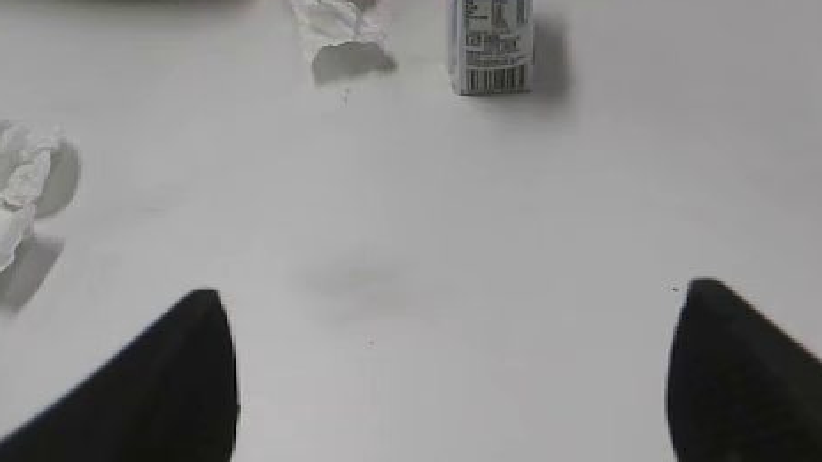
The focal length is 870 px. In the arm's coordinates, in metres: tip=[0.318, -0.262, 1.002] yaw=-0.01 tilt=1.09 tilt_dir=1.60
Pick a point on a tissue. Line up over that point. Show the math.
Tissue: at (330, 16)
Where the gripper would land: below the picture
Offset right in the picture ≈ -0.076 m
Offset up in the picture ≈ 0.297 m
Picture right, in the arm's axes = (cos(yaw), sin(yaw)) = (cos(-0.01), sin(-0.01)) = (1.000, -0.010)
Picture up, in the arm's axes = (-sin(yaw), cos(yaw)) = (0.010, 1.000)
Move = offset right × picture right + offset up × picture up = -0.076 × (1.000, -0.010) + 0.297 × (0.010, 1.000) = (-0.073, 0.298) m
Target = tip + move = (0.318, -0.262) + (-0.073, 0.298) = (0.245, 0.036) m
Length of the move = √((-0.073)² + 0.298²) = 0.307 m
Lined up to begin with (within 0.02 m)? 0.307 ≥ 0.02, so no
